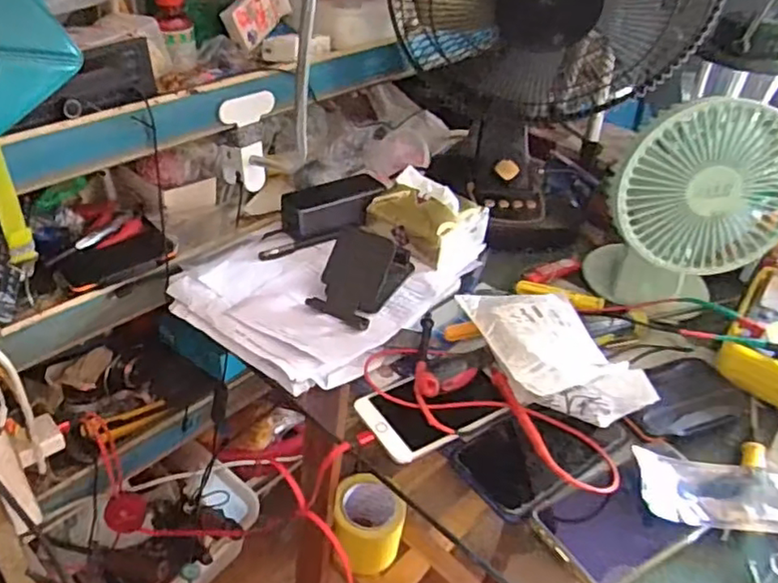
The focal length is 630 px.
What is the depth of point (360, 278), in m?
0.635
